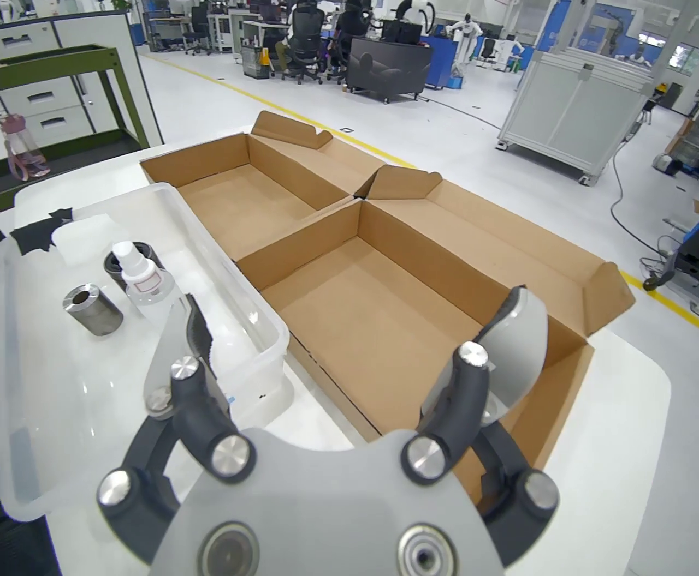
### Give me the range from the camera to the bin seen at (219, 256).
~0.262 metres

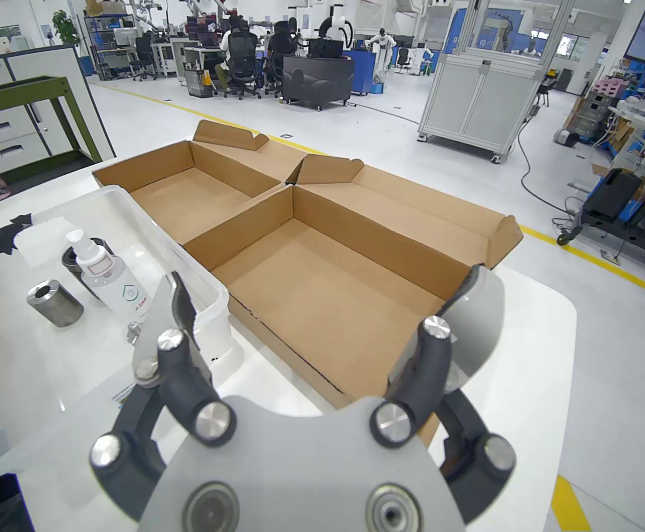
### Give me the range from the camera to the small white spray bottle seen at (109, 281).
~0.238 metres

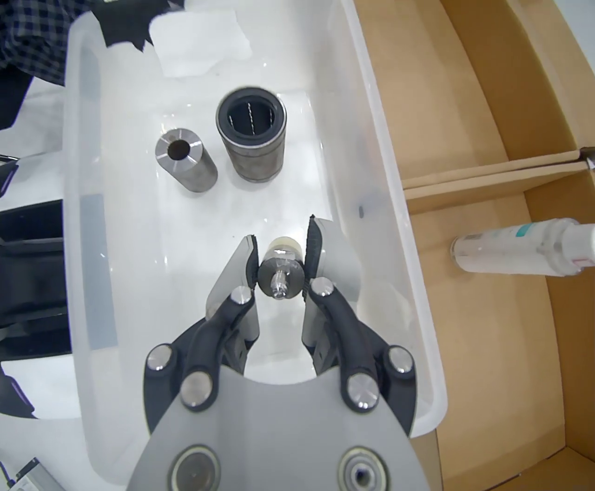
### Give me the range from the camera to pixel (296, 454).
~0.046 metres

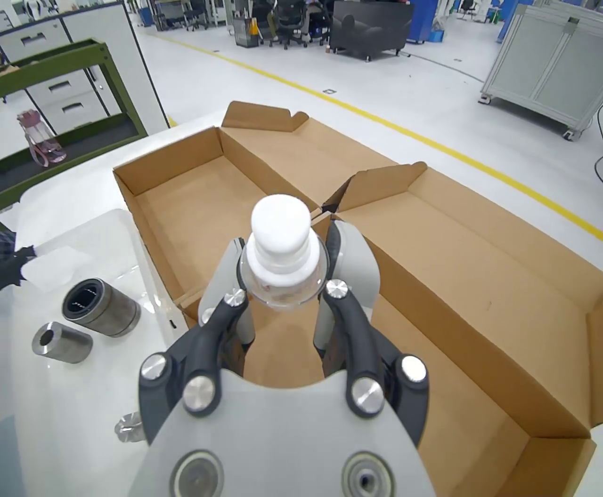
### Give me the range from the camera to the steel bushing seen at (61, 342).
~0.237 metres

